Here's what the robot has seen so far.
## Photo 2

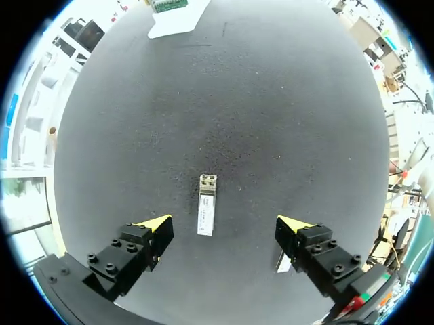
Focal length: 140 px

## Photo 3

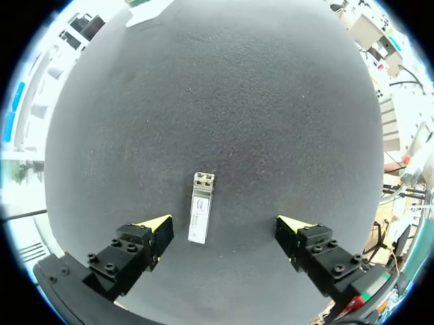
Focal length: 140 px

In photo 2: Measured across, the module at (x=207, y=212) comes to 15 mm.
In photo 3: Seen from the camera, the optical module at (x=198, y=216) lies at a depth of 99 mm.
